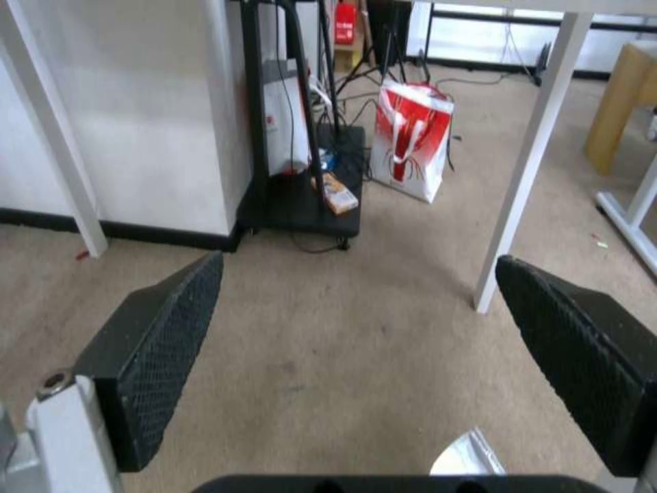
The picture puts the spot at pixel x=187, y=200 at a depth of 102 cm.
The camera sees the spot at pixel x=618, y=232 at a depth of 125 cm.
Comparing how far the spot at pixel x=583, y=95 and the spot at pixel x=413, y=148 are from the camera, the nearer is the spot at pixel x=413, y=148.
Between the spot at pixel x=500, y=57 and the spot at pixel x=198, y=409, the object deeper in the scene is the spot at pixel x=500, y=57.
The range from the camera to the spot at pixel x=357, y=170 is 131 cm.
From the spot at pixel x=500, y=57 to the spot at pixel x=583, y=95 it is 62 cm.
